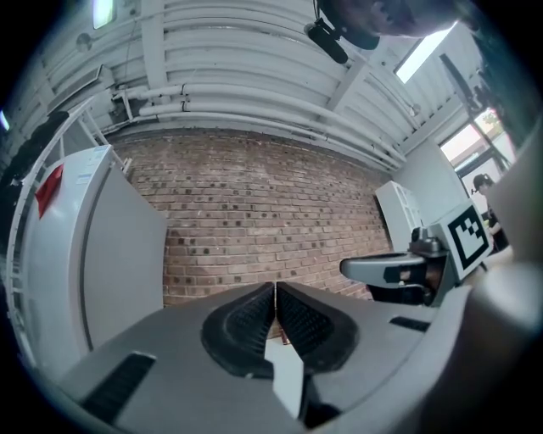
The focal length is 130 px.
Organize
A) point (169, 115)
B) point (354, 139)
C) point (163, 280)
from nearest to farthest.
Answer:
point (163, 280), point (169, 115), point (354, 139)

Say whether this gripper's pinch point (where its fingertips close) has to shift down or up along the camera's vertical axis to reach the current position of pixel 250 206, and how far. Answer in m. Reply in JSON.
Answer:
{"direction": "up", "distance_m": 0.134}

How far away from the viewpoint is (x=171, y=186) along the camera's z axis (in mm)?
782

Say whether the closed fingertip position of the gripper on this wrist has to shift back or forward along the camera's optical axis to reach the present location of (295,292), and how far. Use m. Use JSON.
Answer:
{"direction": "back", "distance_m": 0.023}

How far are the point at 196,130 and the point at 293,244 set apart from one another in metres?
1.418

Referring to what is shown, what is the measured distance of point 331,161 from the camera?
4.630ft

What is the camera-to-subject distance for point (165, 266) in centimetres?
60.6

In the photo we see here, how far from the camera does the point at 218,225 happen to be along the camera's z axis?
2.596ft

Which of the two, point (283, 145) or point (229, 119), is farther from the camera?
point (283, 145)

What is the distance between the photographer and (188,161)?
2.924 ft

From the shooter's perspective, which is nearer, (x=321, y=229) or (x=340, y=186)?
(x=321, y=229)

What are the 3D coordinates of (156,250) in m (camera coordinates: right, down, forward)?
(-0.575, 0.165, 0.500)

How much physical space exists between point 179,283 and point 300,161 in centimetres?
142.5

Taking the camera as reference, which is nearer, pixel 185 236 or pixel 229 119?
pixel 185 236

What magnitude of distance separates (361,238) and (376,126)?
185.1cm

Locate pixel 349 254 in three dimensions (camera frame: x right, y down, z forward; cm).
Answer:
(67.1, 32.3, 98.8)

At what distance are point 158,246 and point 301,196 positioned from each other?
3.451 ft

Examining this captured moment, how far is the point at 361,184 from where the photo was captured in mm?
1440

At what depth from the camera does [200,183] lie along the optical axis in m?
0.857

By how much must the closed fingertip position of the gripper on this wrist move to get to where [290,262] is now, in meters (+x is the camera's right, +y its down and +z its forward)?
(0.120, 0.251, 0.723)

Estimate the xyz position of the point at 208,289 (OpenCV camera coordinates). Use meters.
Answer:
(-0.367, 0.417, 0.638)

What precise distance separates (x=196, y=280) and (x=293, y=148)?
1.466m

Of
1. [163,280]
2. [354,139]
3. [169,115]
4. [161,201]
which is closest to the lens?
[163,280]

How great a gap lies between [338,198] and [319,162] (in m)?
0.475

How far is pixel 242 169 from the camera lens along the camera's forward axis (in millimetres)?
999

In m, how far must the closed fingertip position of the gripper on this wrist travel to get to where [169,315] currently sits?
0.089

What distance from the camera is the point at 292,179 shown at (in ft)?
3.632
